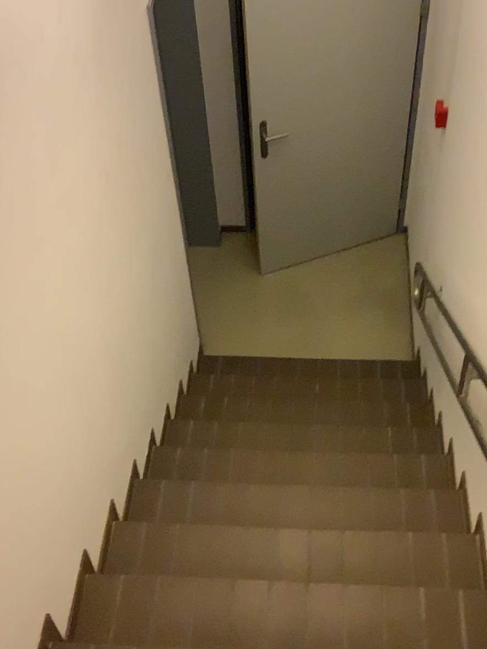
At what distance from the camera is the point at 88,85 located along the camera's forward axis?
2.52 m

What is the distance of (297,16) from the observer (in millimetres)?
4140

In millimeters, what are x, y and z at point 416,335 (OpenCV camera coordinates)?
(922, 57, 4609)

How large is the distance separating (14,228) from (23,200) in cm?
9

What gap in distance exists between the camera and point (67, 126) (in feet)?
7.60

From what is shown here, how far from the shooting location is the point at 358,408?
397cm

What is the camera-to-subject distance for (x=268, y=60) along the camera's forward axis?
4.27 m

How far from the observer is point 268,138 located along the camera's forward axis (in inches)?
181

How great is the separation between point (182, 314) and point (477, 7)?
1.98 meters

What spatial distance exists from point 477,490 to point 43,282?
1536 millimetres

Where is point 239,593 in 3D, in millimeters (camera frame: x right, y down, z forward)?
(-11, 778, 2485)

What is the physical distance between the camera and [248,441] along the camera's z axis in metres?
3.59

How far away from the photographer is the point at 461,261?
3.35 metres

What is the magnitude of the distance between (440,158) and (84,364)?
7.62 ft

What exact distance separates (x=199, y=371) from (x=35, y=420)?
2.46 meters

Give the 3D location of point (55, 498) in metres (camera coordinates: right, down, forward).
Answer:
(-0.48, 0.45, 2.23)

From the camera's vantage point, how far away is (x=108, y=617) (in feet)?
7.67
